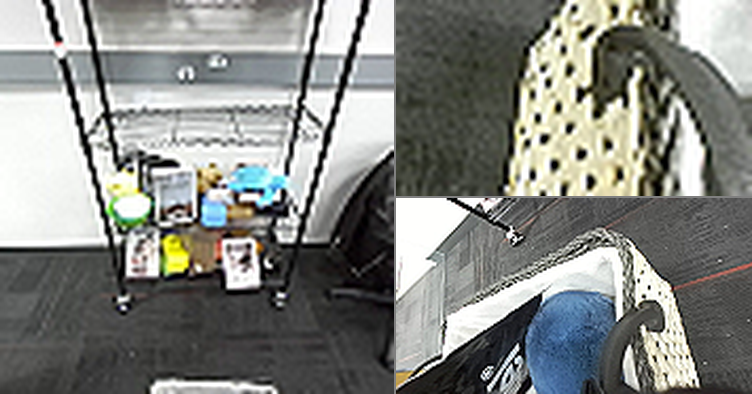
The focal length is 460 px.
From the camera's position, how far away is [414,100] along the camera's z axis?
2.000 ft

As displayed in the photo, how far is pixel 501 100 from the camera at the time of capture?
0.652 m

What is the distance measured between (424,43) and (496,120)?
0.133 m

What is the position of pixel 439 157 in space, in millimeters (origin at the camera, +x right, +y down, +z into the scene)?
(-166, 76, 606)

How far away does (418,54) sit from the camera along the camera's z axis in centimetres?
62.5

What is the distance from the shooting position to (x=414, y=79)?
0.615 meters

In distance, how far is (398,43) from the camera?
2.027 ft

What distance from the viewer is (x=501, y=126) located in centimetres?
64.4

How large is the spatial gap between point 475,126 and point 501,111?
1.60 inches

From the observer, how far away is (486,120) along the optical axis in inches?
25.08

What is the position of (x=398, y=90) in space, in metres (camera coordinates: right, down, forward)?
(-0.212, -0.008, 0.605)

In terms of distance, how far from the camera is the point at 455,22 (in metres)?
0.652

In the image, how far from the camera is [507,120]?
0.648m

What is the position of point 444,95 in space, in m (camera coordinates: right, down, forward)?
(-0.163, -0.002, 0.626)
